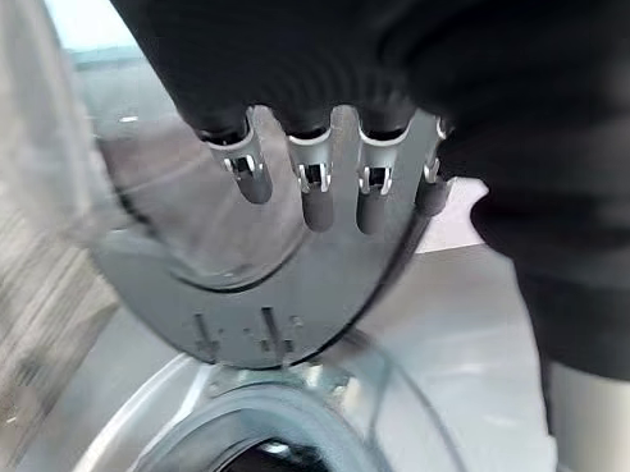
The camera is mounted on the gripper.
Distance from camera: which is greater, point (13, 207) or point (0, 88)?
Point (13, 207)
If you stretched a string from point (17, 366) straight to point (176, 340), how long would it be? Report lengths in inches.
Approx. 11.5 inches
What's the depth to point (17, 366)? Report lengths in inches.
Approx. 21.2 inches
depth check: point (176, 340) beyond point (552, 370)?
Yes
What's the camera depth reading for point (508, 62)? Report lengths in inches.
Approx. 2.1 inches
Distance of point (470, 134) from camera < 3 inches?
Yes
